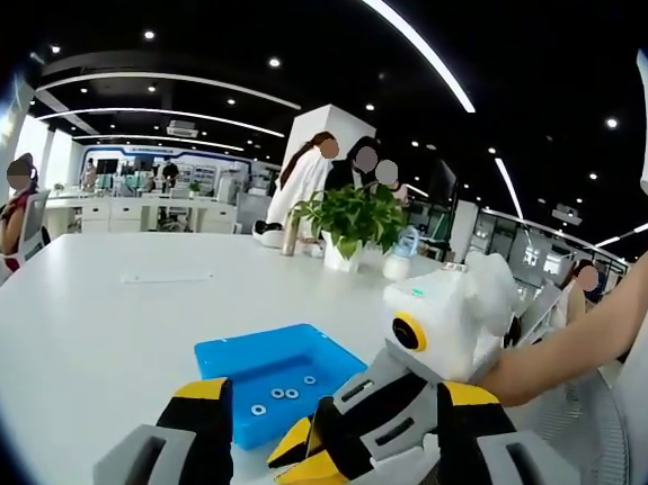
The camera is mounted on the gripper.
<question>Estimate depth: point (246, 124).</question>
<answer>roughly 428.5 centimetres</answer>
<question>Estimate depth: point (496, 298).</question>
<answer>roughly 9.7 centimetres</answer>
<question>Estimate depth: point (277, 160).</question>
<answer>roughly 516.2 centimetres</answer>
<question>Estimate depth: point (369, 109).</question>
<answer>roughly 307.8 centimetres</answer>
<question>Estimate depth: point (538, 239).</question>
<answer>roughly 360.7 centimetres</answer>
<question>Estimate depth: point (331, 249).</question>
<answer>roughly 84.0 centimetres</answer>
